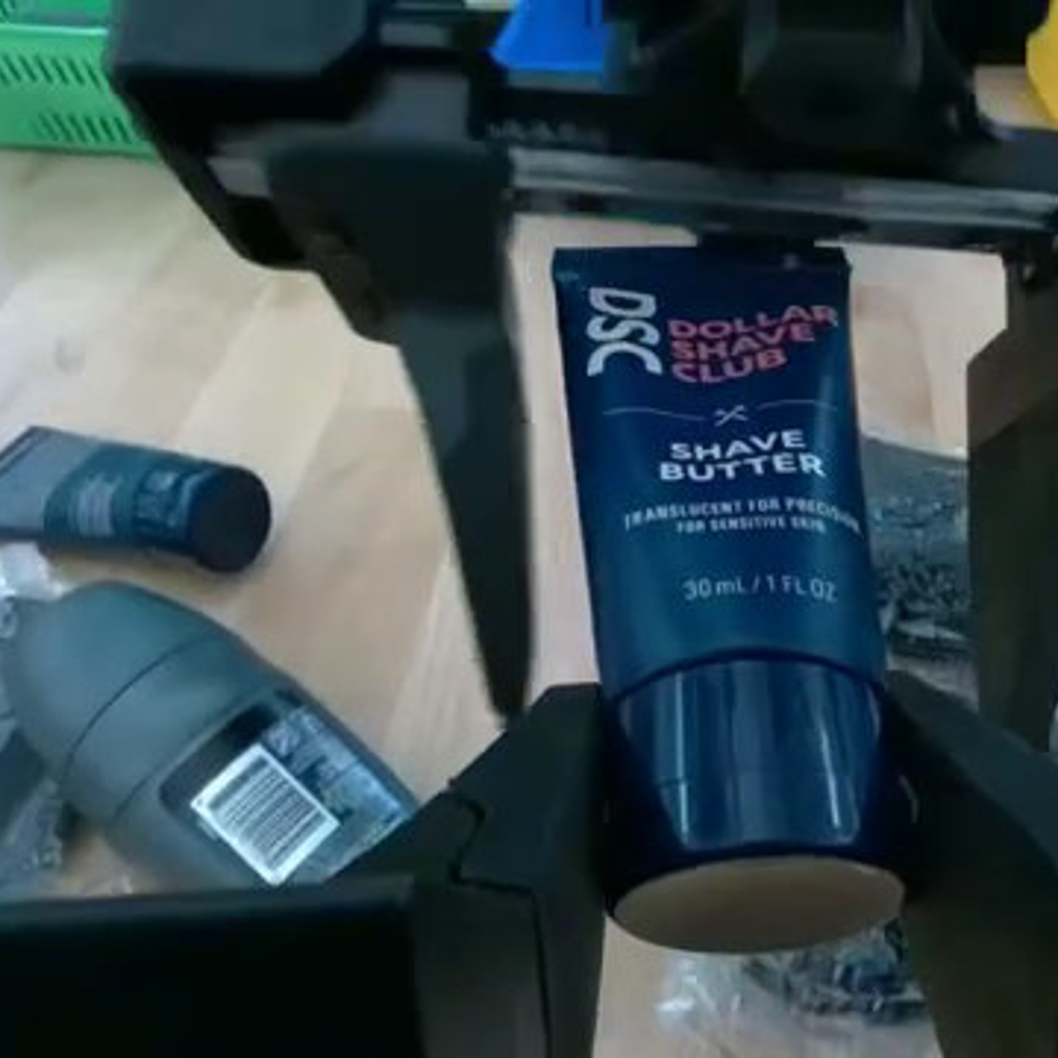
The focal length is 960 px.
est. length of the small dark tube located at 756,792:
8 centimetres
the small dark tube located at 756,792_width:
3 centimetres
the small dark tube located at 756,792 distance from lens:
8 centimetres
